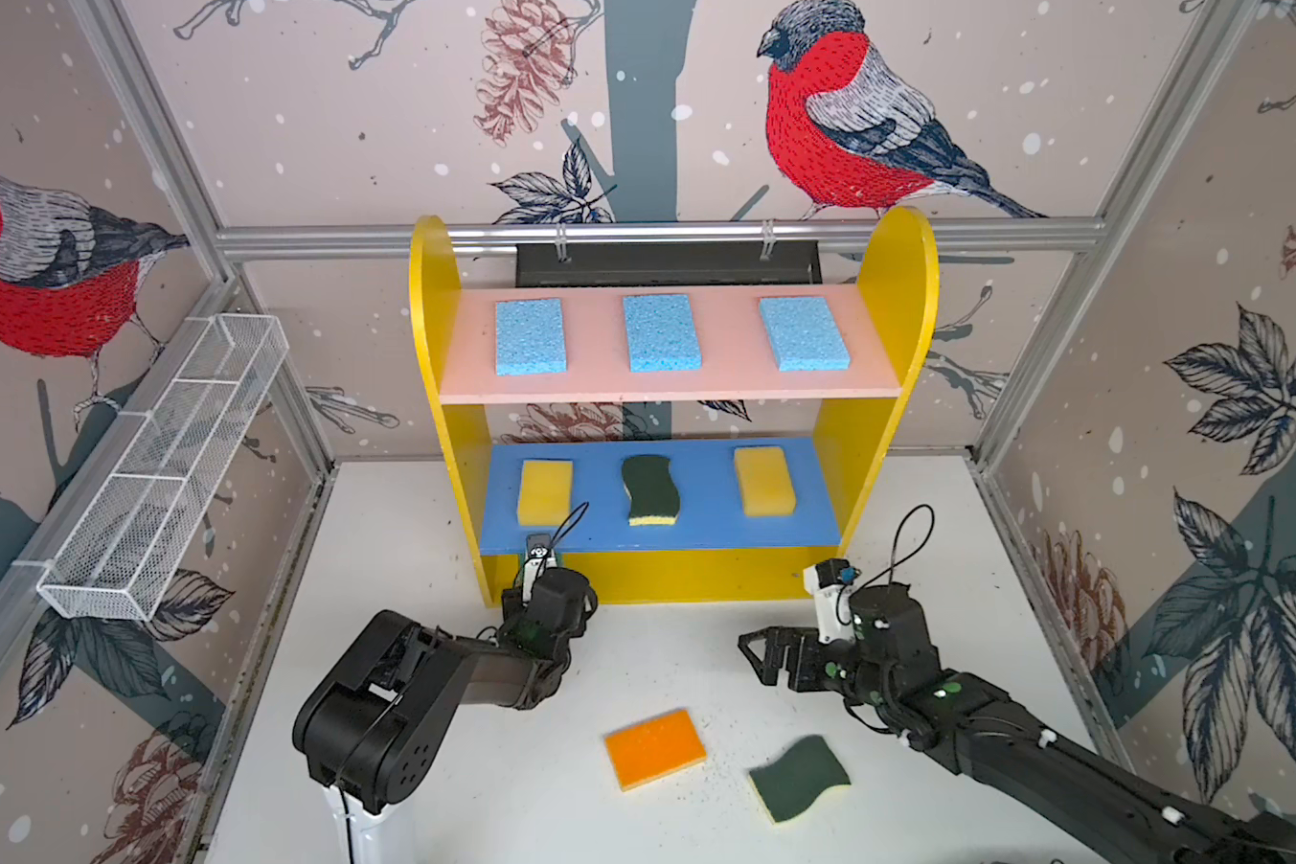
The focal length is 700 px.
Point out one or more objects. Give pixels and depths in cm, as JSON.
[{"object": "yellow sponge on scourers", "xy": [766, 484], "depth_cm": 97.5}, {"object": "orange topped sponge", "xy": [644, 752], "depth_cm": 88.0}, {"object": "yellow shelf unit", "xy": [621, 520], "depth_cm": 95.4}, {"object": "white wire mesh basket", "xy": [210, 409], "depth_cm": 86.4}]
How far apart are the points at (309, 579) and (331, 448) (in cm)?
28.9
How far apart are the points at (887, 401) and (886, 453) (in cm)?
7.9
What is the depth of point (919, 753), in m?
0.613
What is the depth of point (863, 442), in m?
0.796
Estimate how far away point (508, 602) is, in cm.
90.5
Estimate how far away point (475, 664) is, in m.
0.554
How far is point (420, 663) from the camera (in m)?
0.574
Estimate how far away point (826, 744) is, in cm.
88.3
